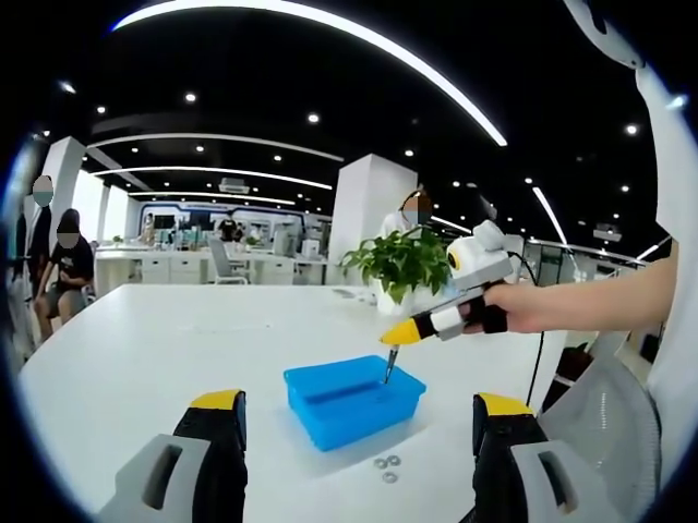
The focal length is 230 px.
Camera-to-pixel (476, 189) range? Round it.
3.6 m.

Depth-wise, which is further back, the washers at (380, 463) or pixel (249, 191)? If something is missing from the image, reply can't see it.
Pixel (249, 191).

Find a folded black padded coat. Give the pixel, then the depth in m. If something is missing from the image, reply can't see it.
can't see it

